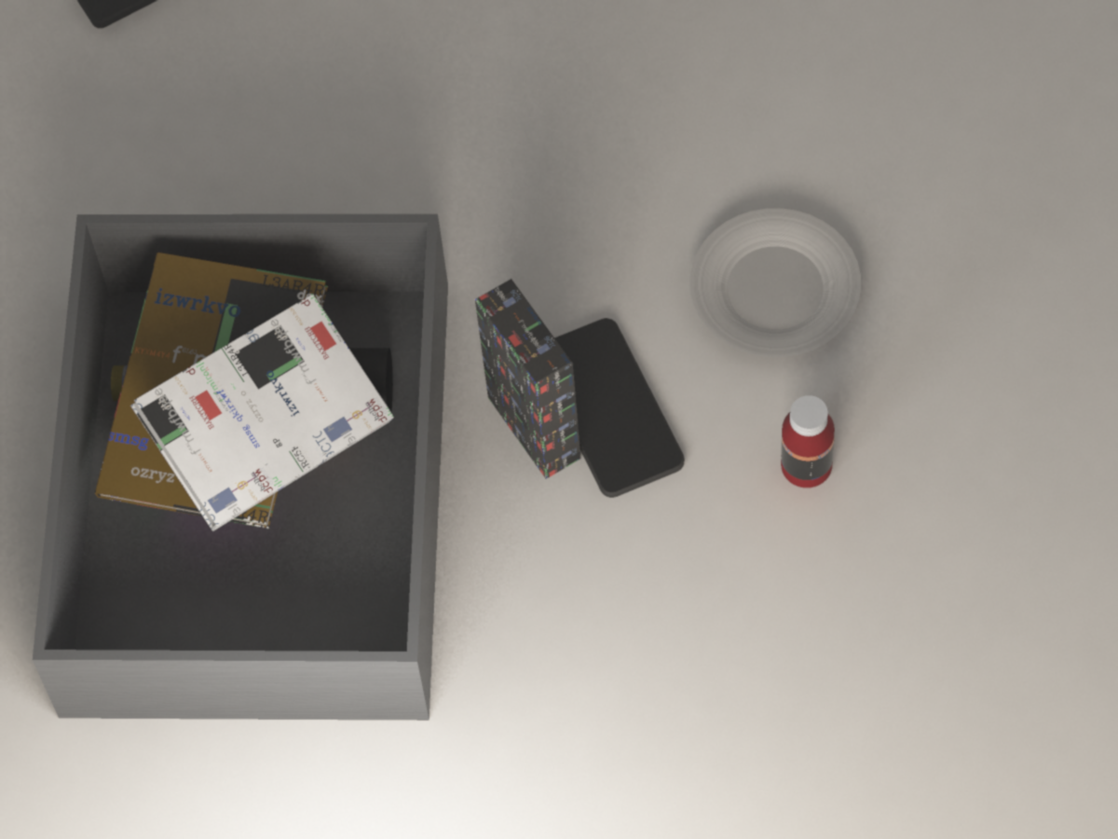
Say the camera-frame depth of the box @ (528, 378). 2.76 meters or so.
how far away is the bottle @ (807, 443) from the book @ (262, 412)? Close to 0.44 meters.
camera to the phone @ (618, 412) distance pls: I'd estimate 2.91 meters.
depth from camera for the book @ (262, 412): Close to 2.80 meters.
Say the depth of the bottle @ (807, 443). Close to 2.82 meters.
